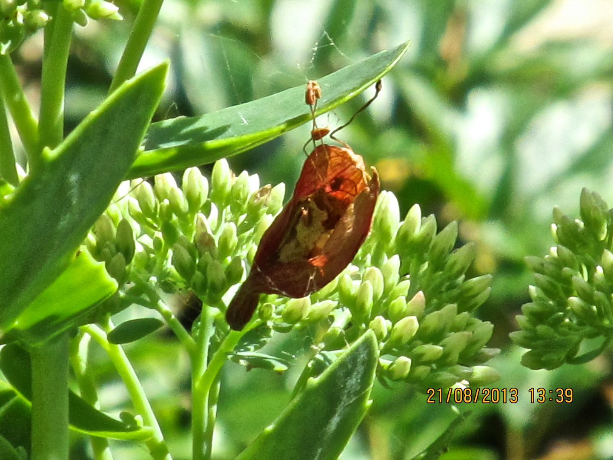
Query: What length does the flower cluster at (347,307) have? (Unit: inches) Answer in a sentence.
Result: The span of the flower cluster at (347,307) along its longest direction is 2.5 inches.
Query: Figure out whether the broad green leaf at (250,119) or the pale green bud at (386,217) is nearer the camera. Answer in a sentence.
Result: Of the broad green leaf at (250,119) and the pale green bud at (386,217), the one nearer the lens is the broad green leaf.
